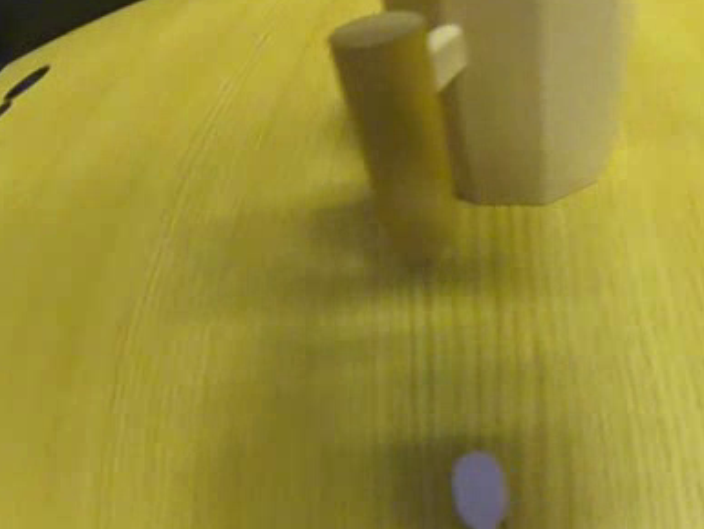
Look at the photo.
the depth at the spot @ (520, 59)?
It's about 15.3 centimetres away.
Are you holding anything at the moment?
I can't see a clear grip on anything in this photo.
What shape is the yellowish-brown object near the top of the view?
It looks like a cylinder with a flat round end.
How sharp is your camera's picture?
Blurry and soft
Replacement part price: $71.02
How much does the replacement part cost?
$71.02
